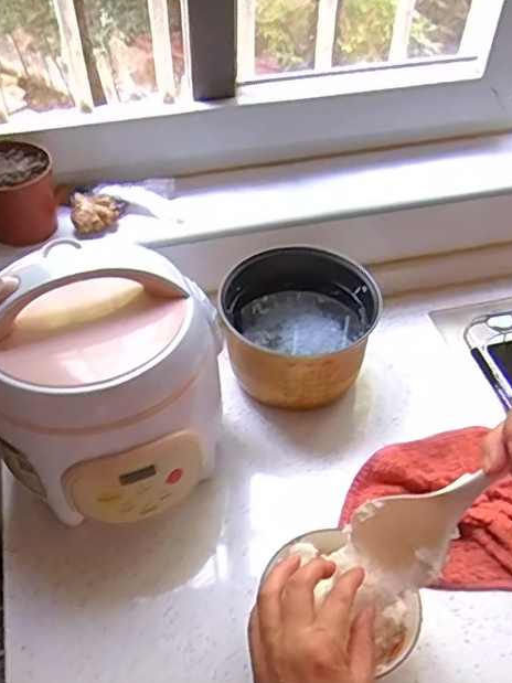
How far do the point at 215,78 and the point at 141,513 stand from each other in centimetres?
48.4

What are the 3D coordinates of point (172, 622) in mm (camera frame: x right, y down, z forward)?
(-73, 246, 519)

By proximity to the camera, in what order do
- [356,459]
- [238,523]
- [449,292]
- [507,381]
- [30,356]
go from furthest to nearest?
1. [449,292]
2. [507,381]
3. [356,459]
4. [238,523]
5. [30,356]

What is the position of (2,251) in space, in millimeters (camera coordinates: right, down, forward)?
(-276, -96, 695)

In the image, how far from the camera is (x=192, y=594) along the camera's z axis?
53.4 centimetres

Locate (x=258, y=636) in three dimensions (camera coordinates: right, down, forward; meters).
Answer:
(0.002, 0.196, 0.395)

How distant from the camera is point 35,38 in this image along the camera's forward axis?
850 mm

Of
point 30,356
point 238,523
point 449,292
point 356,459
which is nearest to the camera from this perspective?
point 30,356

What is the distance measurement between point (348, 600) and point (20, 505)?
355 mm

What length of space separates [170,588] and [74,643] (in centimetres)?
9.3

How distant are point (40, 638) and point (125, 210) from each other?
0.460 m

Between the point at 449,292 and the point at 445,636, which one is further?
the point at 449,292

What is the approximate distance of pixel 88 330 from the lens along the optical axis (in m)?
0.514

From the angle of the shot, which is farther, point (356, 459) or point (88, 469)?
point (356, 459)

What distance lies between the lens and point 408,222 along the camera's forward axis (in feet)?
3.268

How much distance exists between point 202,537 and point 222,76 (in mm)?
501

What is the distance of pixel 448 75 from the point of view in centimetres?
82.8

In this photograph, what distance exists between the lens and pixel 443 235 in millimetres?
1004

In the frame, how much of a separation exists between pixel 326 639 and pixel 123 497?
8.55 inches

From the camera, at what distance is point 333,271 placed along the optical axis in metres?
0.716

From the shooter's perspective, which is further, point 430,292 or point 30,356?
point 430,292

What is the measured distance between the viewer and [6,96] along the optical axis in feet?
2.887

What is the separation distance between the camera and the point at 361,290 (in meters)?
0.699
